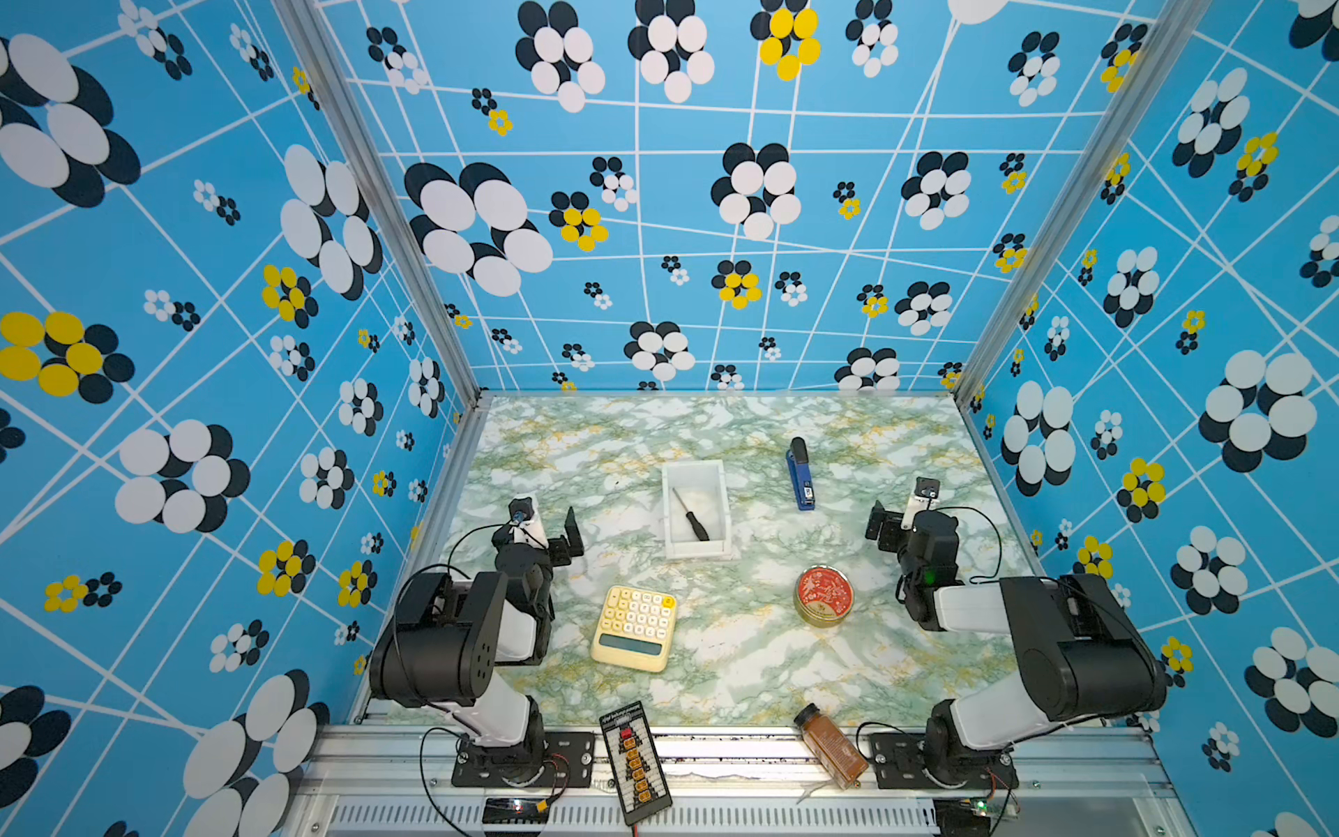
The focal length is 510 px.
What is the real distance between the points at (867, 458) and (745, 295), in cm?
43.4
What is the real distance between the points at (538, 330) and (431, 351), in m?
0.231
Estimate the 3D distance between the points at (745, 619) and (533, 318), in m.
0.754
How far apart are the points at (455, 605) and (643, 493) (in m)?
0.538
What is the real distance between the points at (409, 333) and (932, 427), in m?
1.128
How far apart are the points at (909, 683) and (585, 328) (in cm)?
91.0
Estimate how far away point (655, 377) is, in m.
1.240
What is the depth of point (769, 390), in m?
1.264
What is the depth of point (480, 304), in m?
1.079
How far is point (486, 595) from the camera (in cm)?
51.3
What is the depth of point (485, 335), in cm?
114.0
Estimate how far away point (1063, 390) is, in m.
0.939
